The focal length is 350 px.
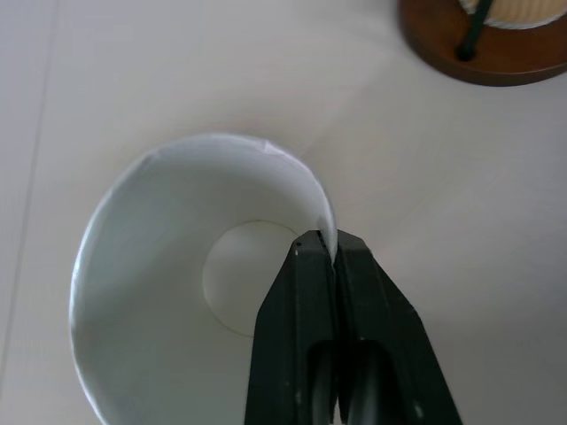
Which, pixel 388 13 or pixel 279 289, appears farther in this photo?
pixel 388 13

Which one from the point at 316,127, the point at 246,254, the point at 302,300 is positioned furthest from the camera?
the point at 316,127

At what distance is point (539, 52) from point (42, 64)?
0.301 m

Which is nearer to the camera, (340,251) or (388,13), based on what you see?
(340,251)

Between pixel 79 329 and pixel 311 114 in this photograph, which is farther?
pixel 311 114

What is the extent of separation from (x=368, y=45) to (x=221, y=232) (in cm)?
12.9

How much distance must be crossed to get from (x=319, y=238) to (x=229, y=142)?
3.0 cm

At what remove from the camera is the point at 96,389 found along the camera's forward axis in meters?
0.079

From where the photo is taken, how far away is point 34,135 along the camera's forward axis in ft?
0.749

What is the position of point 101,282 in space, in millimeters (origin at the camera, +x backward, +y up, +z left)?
(-90, -18, 47)

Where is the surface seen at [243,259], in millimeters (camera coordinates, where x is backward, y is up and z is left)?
(-147, -19, 17)

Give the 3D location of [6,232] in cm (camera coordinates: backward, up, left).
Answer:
(-21.5, -1.1, 17.3)

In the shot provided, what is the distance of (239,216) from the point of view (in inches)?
5.56

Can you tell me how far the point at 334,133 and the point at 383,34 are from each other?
6.3cm

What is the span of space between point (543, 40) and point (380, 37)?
76 millimetres

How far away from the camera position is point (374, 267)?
71 mm

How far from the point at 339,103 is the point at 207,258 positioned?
0.347 ft

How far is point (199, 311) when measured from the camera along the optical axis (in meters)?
0.137

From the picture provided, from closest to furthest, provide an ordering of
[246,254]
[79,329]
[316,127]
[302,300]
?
1. [302,300]
2. [79,329]
3. [246,254]
4. [316,127]

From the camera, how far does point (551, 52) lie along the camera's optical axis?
0.162m

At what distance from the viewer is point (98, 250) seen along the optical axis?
3.47 inches

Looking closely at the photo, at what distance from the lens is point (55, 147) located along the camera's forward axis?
0.729ft

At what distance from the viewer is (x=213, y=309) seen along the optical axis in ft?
0.475
